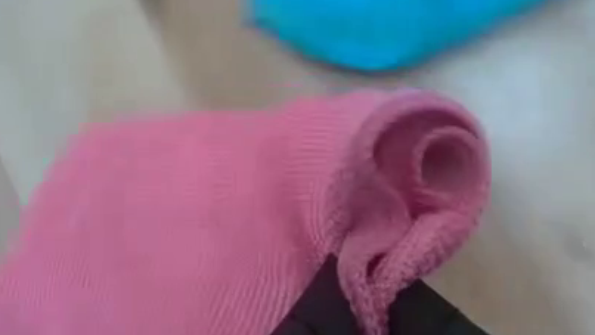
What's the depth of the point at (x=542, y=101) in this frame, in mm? 156
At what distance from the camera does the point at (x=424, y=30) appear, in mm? 162
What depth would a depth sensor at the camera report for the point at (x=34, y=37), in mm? 206
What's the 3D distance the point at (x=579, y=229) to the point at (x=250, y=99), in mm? 121
